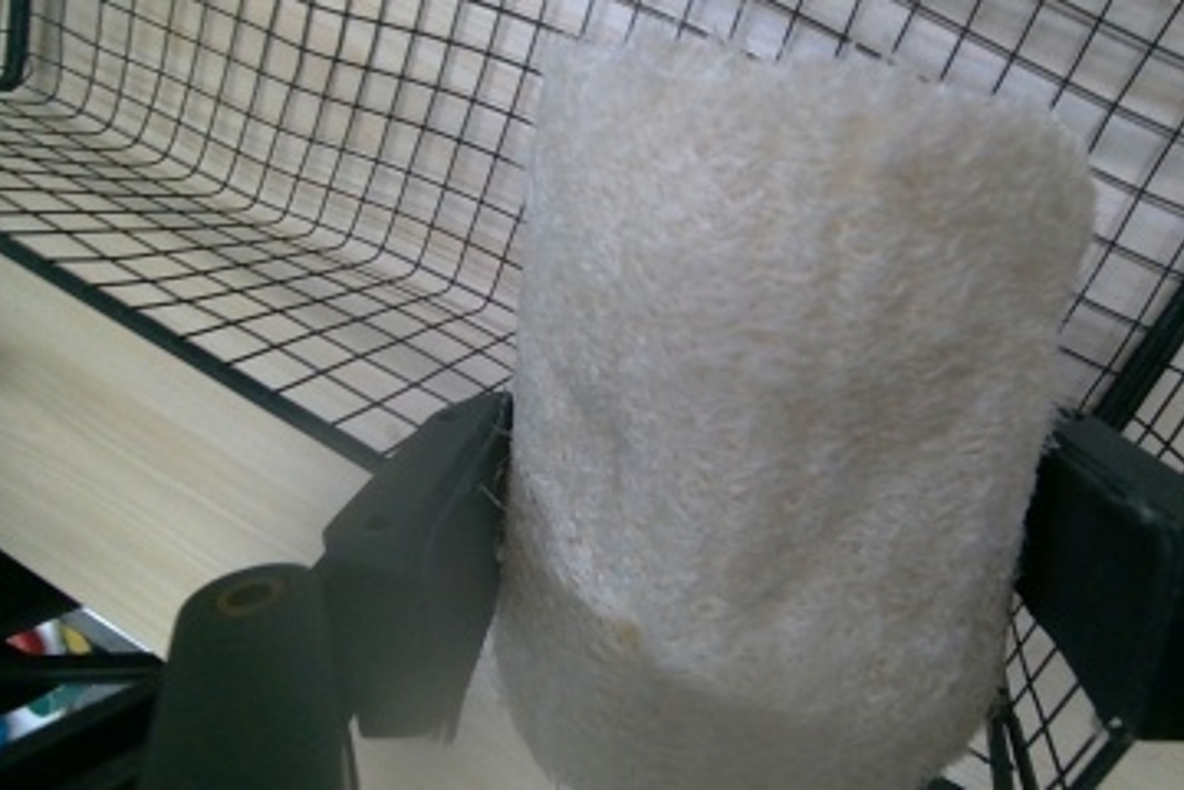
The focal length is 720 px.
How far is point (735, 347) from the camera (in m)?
0.06
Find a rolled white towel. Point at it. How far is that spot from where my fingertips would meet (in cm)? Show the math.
Where the fingertips would meet: pixel (742, 436), depth ≈ 11.2 cm
Rolled white towel: pixel (797, 376), depth ≈ 6.1 cm
Ahead = object depth - fingertip depth = 6.1 - 11.2 = -5.1 cm
Right of the fingertips ≈ 0.1 cm
Down from the fingertips ≈ -0.8 cm
Total distance = √(ahead² + right² + down²) = √((-5.1)² + 0.1² + (-0.8)²) = 5.2 cm
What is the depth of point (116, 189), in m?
0.26
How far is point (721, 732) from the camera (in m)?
0.07
